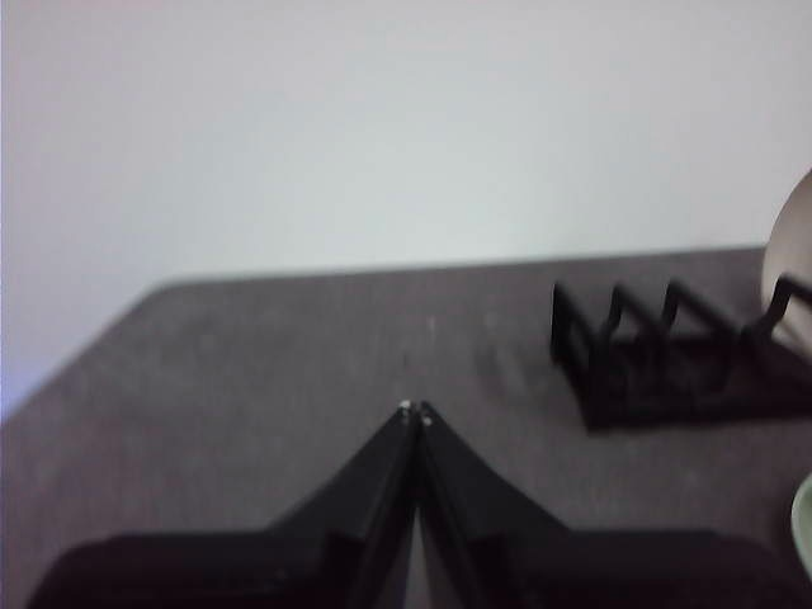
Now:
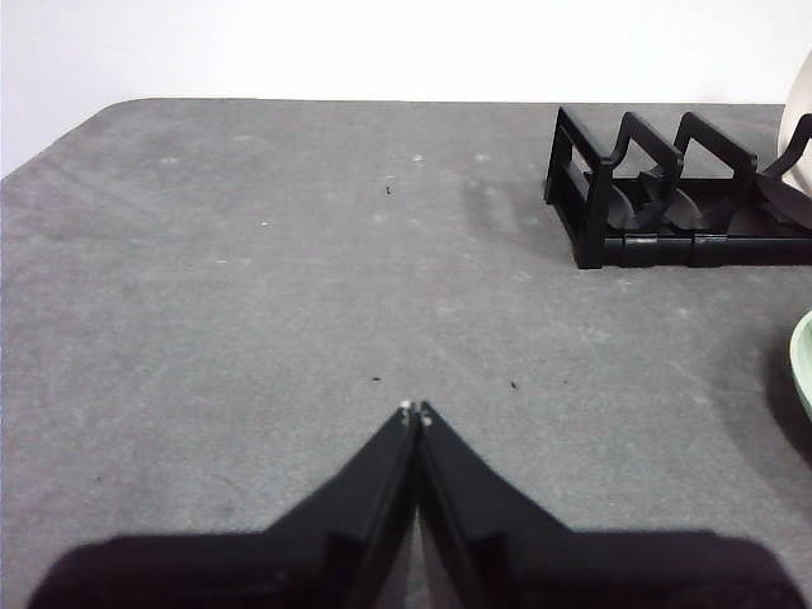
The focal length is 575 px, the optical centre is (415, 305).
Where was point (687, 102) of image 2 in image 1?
[679, 250]
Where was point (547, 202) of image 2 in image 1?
[554, 364]
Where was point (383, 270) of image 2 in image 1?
hidden
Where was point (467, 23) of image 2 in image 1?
[469, 200]
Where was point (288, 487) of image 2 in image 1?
out of view
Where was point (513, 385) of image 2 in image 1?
hidden
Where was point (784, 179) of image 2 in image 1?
[775, 333]
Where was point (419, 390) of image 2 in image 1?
hidden
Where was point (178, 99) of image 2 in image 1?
[215, 280]
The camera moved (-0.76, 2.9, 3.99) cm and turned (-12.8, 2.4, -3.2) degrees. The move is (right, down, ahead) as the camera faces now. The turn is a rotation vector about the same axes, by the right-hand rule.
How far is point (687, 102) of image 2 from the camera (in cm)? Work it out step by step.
Match in image 1: (679, 250)
Lens distortion: small
Without the rotation = (679, 250) rotated by (12.8, -2.4, 3.2) degrees = (668, 133)
Parallax in y = 133 - 102 = 31 px
Pixels from centre = 133 - 305 = -172 px
Depth = (focal length * move down - pixels from centre * move ahead) / parallax = (575 * 2.9 - (-172) * 3.99) / 31 = (1667.5 - (-686.28)) / 31 = 2353.78 / 31 = 75.9 cm
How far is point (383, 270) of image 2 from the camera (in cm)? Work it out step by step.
Match in image 1: hidden, so can't triangulate
Estimated depth ~ 39.6 cm
